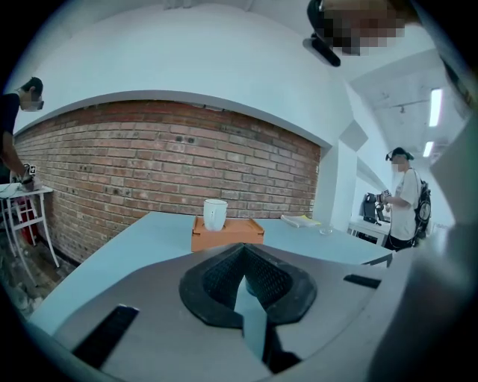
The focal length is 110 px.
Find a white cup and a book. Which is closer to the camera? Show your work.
White cup: pixel (216, 213), depth: about 32.5 cm
Book: pixel (302, 220), depth: about 75.3 cm
Depths: 32.5 < 75.3
Closer: white cup
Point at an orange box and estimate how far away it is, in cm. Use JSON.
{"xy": [228, 233], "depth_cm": 33.9}
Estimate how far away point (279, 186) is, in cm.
78.8
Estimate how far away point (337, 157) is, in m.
0.726
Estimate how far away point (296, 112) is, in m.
0.620
